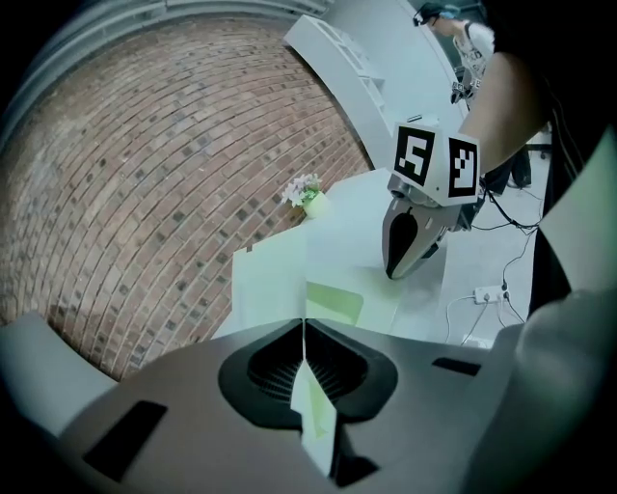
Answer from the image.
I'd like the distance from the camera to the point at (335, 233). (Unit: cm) Approx. 49.1cm
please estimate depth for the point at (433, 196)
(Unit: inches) Approx. 4.0in
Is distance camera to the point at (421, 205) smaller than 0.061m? No
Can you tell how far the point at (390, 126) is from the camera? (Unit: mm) Approx. 847mm
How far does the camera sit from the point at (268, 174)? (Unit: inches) Approx. 25.7in
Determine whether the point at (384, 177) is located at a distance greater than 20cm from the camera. Yes
